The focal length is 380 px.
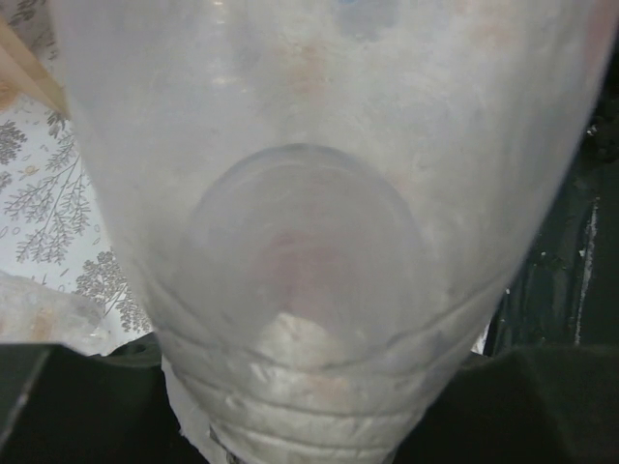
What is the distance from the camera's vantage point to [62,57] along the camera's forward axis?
402 millimetres

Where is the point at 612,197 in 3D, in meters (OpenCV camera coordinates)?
(0.295, -0.036, 0.356)

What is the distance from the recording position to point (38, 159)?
362 millimetres

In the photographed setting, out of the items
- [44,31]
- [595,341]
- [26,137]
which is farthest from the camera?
[44,31]

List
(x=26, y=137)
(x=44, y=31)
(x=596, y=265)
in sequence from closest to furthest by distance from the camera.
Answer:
(x=596, y=265) → (x=26, y=137) → (x=44, y=31)

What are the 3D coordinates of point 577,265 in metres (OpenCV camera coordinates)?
(0.247, 0.027, 0.336)

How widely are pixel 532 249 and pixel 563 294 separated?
4.5cm

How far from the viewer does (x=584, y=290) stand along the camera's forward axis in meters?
0.325

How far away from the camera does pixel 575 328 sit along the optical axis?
31.7 centimetres

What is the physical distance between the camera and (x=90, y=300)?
1.046 feet

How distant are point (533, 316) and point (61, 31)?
21.40 inches

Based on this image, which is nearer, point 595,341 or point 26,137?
point 595,341

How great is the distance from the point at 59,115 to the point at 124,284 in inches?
7.70

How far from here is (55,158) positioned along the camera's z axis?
0.363m

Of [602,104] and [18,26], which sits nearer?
[602,104]

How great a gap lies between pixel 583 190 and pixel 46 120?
20.93 inches

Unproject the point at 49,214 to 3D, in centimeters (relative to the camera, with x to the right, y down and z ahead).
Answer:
(-23.1, -2.0, 34.4)

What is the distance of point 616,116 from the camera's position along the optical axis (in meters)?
0.379

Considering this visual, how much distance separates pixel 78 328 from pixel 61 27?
318mm

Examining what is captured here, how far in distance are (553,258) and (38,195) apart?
476mm

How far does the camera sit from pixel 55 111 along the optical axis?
380 mm

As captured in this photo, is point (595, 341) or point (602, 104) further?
point (602, 104)

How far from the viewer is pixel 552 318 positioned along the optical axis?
1.052ft
